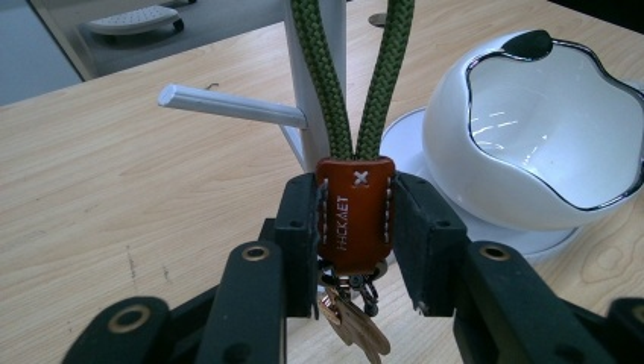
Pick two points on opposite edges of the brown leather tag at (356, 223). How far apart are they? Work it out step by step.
Real span: about 3.2 cm
Edge pixels: (355, 162), (357, 274)
Span in pixels = sqrt((357 - 355)^2 + (274 - 162)^2) = 112 px
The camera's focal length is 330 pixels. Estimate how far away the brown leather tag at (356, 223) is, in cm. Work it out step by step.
Depth = focal length * real span / span in pixels = 330 * 3.2 / 112 = 9.4 cm
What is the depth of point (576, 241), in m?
0.24
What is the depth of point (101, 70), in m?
1.52
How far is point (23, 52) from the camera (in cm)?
104.9
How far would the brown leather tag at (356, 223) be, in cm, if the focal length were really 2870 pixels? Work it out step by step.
Depth = focal length * real span / span in pixels = 2870 * 3.2 / 112 = 82.0 cm
